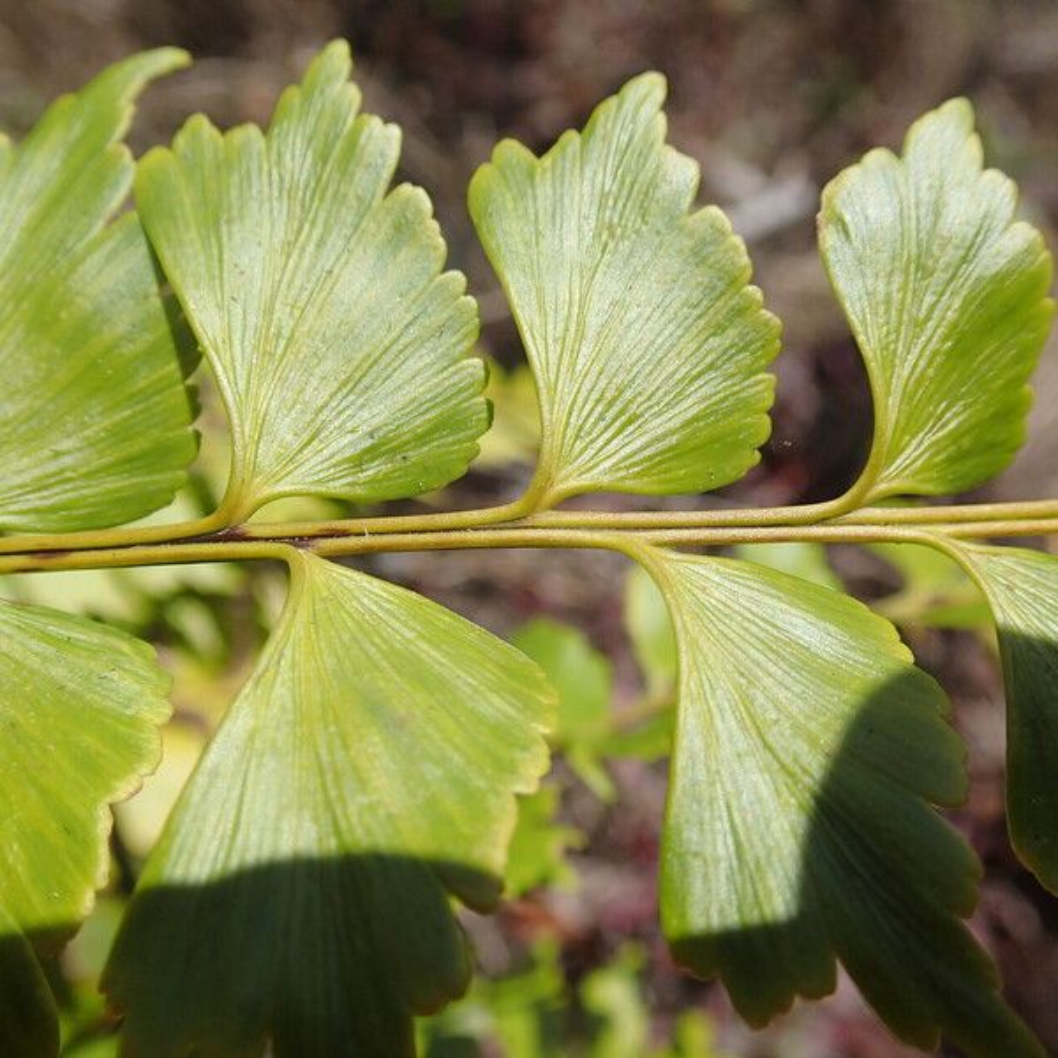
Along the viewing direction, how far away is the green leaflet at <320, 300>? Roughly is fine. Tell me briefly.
10 cm, roughly.
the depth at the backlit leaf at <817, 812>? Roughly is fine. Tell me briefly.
Roughly 9 cm from the viewpoint.
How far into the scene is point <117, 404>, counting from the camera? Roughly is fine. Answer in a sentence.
The camera is 10 cm from point <117, 404>.
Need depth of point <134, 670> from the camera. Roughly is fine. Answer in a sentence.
Its depth is about 9 cm.
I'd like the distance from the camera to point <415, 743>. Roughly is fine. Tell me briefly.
Approximately 9 cm.
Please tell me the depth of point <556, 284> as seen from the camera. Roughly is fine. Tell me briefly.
About 10 cm from the camera.
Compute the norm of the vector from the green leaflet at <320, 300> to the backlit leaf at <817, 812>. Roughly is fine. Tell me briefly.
4 cm
